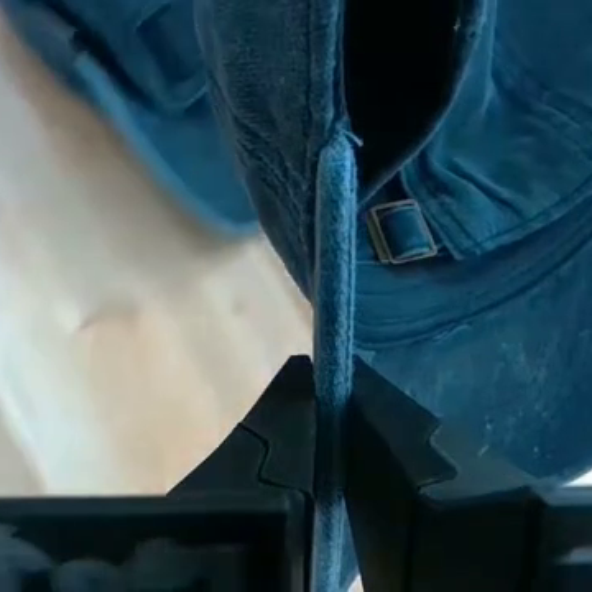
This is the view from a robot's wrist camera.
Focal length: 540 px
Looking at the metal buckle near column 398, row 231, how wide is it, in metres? 0.018 m
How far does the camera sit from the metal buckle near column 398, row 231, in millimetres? 174 mm
